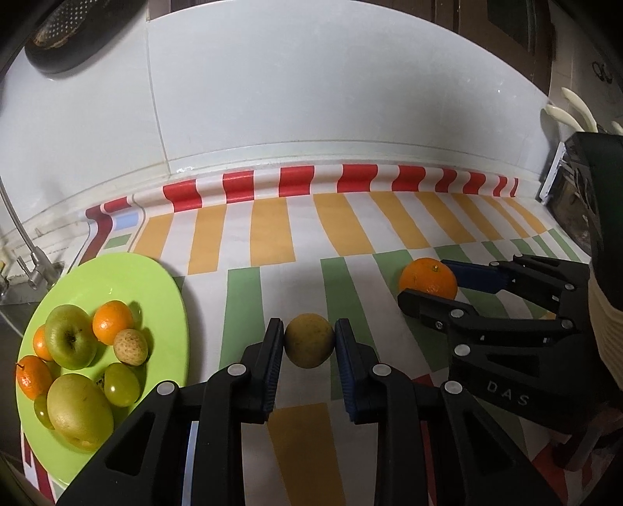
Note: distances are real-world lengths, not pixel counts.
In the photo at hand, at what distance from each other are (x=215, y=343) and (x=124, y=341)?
0.064m

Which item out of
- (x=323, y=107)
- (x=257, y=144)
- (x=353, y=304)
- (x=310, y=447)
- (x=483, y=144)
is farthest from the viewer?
(x=483, y=144)

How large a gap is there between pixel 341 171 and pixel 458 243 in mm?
154

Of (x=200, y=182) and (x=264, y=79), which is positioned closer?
(x=264, y=79)

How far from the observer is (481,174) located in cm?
28.6

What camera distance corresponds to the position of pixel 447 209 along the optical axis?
0.887ft

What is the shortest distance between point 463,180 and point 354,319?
0.942 feet

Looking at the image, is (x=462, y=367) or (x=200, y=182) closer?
(x=462, y=367)

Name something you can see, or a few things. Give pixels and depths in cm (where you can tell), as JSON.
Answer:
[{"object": "dark appliance", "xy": [584, 194]}, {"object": "green apple", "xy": [71, 341]}, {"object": "striped tablecloth", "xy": [272, 233], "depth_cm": 22.7}, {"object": "lime-green plate", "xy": [143, 280], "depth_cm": 16.3}, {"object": "small yellow-brown fruit", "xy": [308, 339], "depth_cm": 11.0}]

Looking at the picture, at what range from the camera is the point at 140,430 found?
0.044 m

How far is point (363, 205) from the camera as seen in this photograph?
265 mm

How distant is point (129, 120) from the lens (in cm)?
17.7

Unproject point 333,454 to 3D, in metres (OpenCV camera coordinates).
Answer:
(0.014, 0.104, 0.100)

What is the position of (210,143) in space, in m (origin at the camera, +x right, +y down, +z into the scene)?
(-0.112, -0.138, 0.231)

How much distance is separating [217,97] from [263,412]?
0.271 metres

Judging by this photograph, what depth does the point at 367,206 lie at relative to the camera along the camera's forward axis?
0.864 feet

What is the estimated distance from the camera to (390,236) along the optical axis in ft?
0.747

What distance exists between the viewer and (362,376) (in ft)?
0.249
